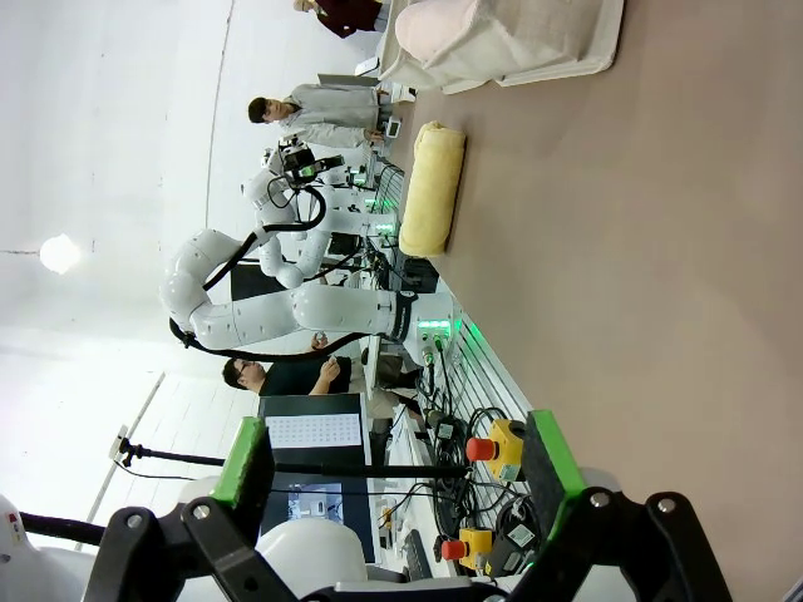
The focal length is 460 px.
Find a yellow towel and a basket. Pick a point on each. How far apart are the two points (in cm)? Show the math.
Yellow towel: at (430, 188), depth ≈ 70.1 cm
Basket: at (540, 44), depth ≈ 31.9 cm
Gap in the image plane ≈ 7.3 cm
Depth gap = 70.1 − 31.9 = 38.2 cm
Straight-line distance = √(gap in the image plane² + depth gap²) = √(7.3² + 38.2²) = 38.9 cm
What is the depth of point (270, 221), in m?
1.20
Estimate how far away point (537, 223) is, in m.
0.45
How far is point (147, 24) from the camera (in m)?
3.56
